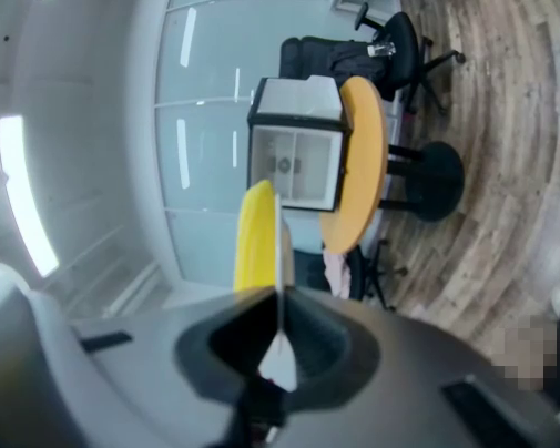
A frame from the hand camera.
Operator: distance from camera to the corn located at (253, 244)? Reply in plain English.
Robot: Depth: 14.1 cm.
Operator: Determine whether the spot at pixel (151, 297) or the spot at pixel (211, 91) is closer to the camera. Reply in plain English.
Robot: The spot at pixel (211, 91), by the look of it.
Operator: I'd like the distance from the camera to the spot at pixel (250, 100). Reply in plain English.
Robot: That's 113.6 cm.
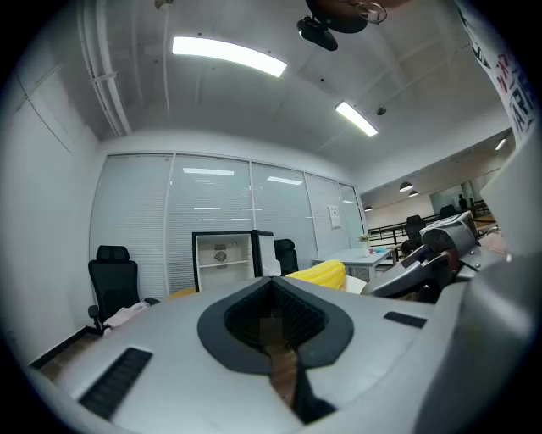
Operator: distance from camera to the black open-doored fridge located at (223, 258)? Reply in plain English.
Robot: Depth: 93.0 cm.
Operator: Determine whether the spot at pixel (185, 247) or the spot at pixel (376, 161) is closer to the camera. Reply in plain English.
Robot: The spot at pixel (185, 247), by the look of it.
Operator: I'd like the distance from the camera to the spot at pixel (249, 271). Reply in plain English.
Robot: That's 88.7 cm.
